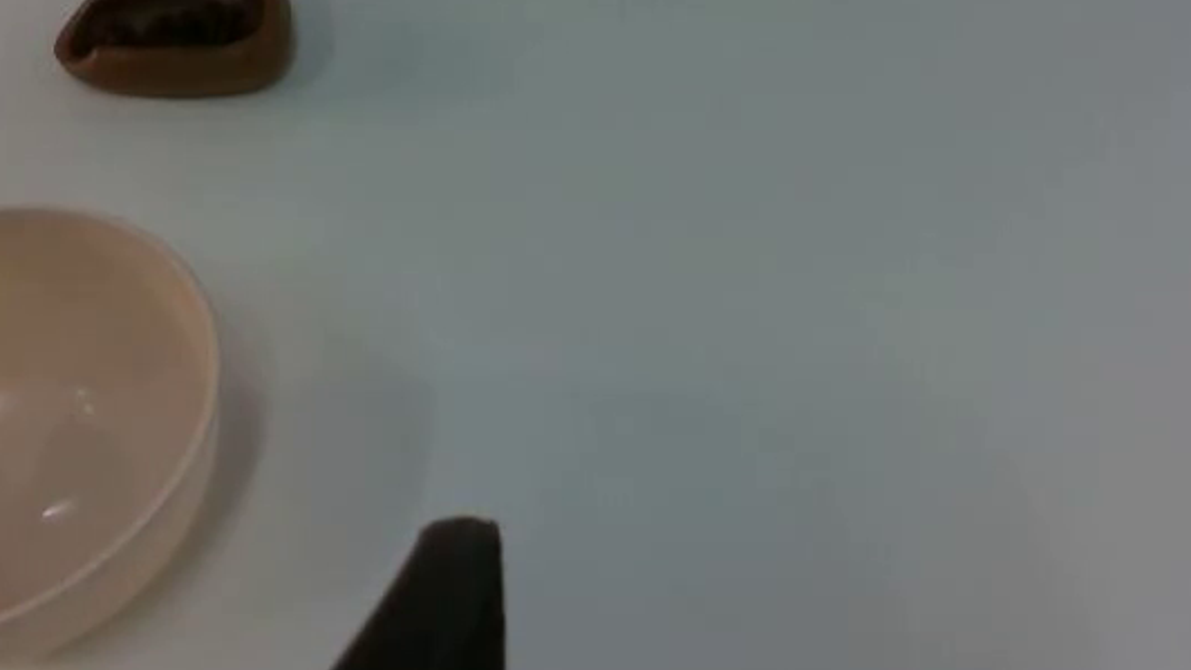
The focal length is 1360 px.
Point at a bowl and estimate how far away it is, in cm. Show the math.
Location: (14, 424)
Endpoints: (33, 209), (33, 655)
Size in the image = 655 - 209 = 446 px
Actual size: about 13.8 cm
Depth = focal length * actual size / size in the image = 1360 * 13.8 / 446 = 42.1 cm
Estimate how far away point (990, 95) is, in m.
0.548
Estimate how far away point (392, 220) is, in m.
0.516
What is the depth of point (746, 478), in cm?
43.8
